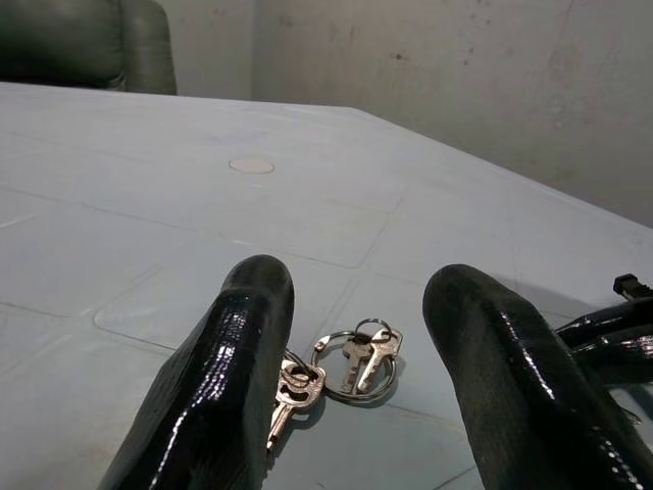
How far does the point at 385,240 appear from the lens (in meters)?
0.33

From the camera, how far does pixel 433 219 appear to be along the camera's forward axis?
0.39 m

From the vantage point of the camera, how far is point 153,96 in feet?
2.29

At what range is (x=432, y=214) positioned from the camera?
402 millimetres

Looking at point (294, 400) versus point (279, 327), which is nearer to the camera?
point (279, 327)

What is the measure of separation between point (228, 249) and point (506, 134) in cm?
70.2

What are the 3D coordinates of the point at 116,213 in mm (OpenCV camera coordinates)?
(-161, -20, 303)

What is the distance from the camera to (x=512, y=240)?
372 mm

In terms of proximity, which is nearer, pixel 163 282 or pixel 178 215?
pixel 163 282

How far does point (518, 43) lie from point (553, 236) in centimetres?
54.5

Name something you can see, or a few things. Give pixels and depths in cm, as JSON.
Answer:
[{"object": "keys", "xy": [353, 361], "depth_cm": 19.9}]

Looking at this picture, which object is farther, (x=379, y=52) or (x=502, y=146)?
(x=379, y=52)

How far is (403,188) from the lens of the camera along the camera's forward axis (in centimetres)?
46.0

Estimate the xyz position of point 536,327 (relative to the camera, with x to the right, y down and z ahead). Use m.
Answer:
(0.035, 0.015, 0.070)

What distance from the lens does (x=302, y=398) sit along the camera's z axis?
6.84 inches

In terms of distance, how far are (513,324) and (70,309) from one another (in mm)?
211

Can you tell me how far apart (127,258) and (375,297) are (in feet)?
0.51

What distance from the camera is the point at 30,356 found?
0.570 ft
